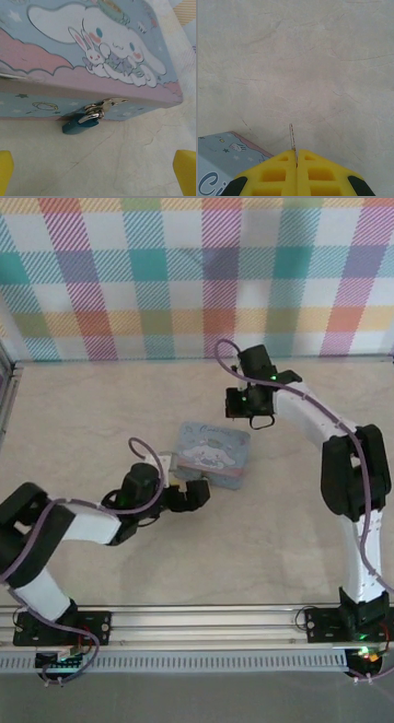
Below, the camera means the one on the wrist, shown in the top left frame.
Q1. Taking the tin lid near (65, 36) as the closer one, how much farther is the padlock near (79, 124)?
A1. about 4.5 centimeters

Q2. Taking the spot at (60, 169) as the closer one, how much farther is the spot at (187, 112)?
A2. about 20.5 centimeters

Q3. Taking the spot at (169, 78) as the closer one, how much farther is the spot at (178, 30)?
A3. about 38.9 centimeters

